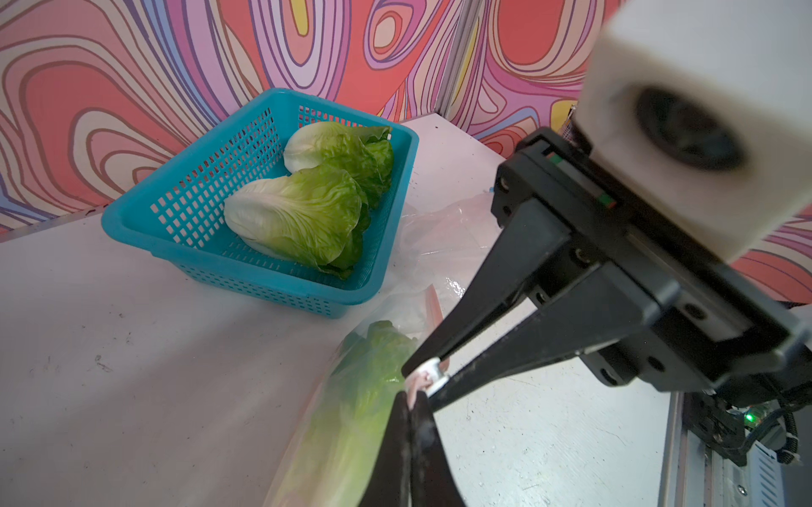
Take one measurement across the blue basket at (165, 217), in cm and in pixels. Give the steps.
Physical size ≈ 26.2 cm
Edges: (166, 164), (396, 227)
Size in the image = √((396 − 166)² + (227 − 164)²) = 238 px
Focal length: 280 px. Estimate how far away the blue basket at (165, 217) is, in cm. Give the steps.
Distance from the camera = focal length × physical size ÷ size in the image = 280 × 26.2 ÷ 238 = 30.8 cm
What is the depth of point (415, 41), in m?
0.665
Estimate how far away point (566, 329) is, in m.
0.095
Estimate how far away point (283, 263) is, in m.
0.390
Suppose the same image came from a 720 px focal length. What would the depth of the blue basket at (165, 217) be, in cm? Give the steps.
Distance from the camera = focal length × physical size ÷ size in the image = 720 × 26.2 ÷ 238 = 79.3 cm
